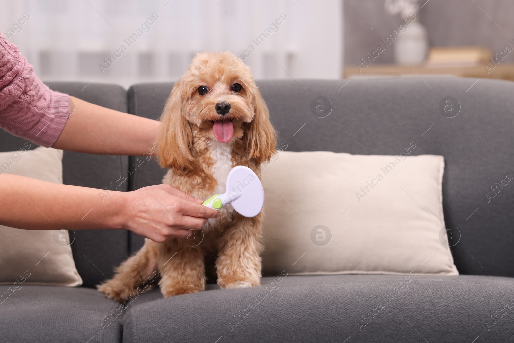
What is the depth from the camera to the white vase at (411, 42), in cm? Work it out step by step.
Edges: (413, 20), (413, 64)
Actual size across the view: about 14.2 cm
Apparent size = 64 - 20 = 44 px
Focal length: about 1140 px
Depth = focal length * actual size / apparent size = 1140 * 14.2 / 44 = 367.9 cm
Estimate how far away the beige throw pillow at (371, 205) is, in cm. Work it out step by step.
Edges: (264, 212), (443, 212)
Actual size across the view: about 34.9 cm
Apparent size = 443 - 264 = 179 px
Depth = focal length * actual size / apparent size = 1140 * 34.9 / 179 = 222.3 cm
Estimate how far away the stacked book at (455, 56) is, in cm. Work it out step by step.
Edges: (427, 57), (491, 55)
Actual size across the view: about 19.3 cm
Apparent size = sqrt((491 - 427)^2 + (57 - 55)^2) = 64 px
Depth = focal length * actual size / apparent size = 1140 * 19.3 / 64 = 343.8 cm
